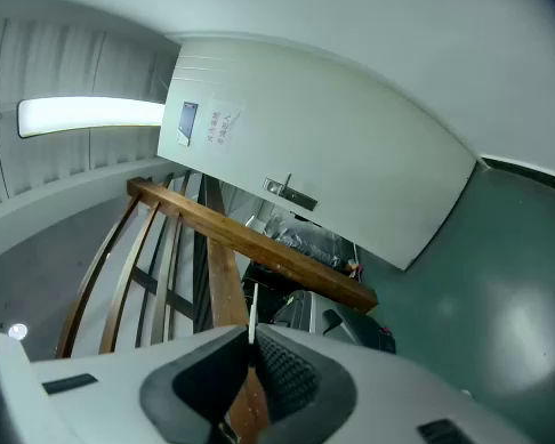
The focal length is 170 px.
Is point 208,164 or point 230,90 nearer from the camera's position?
point 230,90

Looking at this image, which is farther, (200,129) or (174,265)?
(174,265)

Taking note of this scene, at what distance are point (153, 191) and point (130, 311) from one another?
161.8cm

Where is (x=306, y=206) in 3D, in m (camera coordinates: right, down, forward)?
(0.188, -0.104, 1.123)

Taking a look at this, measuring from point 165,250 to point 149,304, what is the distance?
162.6cm

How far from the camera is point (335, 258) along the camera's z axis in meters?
1.79

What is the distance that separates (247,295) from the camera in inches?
59.58

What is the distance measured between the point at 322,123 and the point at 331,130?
0.06 m

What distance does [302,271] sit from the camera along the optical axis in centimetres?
124.8

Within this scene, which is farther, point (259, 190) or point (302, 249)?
point (302, 249)

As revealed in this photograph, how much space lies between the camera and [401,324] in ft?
3.11

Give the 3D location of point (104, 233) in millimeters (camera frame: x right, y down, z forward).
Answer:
(-2508, 93, 1785)

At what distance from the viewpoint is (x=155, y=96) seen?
127.0cm

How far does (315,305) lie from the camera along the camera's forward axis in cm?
89.9

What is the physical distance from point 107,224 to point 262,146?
253.3 centimetres

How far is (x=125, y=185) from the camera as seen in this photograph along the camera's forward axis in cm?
124.2

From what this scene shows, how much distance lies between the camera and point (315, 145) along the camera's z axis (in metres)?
0.97

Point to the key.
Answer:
[254, 307]
